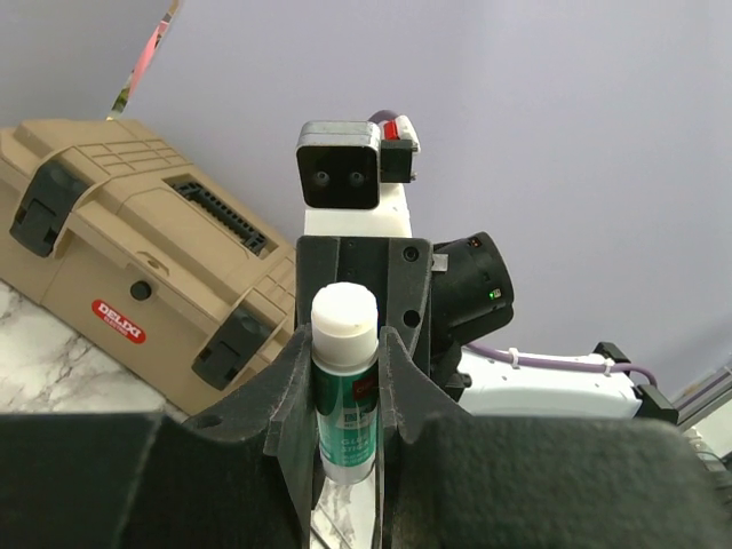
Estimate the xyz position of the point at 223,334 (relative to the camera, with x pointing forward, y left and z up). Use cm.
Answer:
(52.1, 17.0, -6.4)

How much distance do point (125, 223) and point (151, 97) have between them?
0.32m

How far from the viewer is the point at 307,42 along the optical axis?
2.198ft

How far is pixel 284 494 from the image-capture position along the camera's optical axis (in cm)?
5.5

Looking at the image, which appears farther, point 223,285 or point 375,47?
point 375,47

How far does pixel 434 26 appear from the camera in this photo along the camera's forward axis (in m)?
0.64

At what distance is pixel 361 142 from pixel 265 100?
0.55 meters

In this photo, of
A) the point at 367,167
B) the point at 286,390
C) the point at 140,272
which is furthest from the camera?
the point at 140,272

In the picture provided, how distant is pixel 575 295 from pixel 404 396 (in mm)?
744

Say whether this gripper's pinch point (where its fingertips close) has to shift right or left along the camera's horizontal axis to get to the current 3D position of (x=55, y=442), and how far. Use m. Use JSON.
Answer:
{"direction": "left", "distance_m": 0.016}

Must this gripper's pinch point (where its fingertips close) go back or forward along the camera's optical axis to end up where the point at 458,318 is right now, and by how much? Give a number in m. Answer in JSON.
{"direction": "forward", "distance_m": 0.164}

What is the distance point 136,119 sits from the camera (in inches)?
29.25

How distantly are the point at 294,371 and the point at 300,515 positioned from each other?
42 millimetres

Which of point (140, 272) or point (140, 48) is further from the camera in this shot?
point (140, 48)

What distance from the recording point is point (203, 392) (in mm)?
586

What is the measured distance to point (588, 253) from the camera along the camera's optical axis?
0.72 m

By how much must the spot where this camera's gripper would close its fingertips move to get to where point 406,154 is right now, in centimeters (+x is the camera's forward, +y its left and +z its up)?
(7.9, -2.5, 8.2)

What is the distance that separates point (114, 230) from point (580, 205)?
0.65 m

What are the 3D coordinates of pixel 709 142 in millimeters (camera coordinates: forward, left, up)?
(642, -493, 199)

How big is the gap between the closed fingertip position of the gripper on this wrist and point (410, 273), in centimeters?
7.7

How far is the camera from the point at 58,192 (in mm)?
490

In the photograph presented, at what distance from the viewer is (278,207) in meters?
0.76

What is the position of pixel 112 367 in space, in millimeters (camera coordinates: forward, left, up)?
(593, 343, -117)

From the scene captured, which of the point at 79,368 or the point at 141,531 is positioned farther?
the point at 79,368

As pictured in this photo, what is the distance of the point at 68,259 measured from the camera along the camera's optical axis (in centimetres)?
54.3

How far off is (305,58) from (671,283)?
0.68m

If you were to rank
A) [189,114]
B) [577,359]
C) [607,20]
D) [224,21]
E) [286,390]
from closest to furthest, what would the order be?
[286,390] < [577,359] < [607,20] < [224,21] < [189,114]
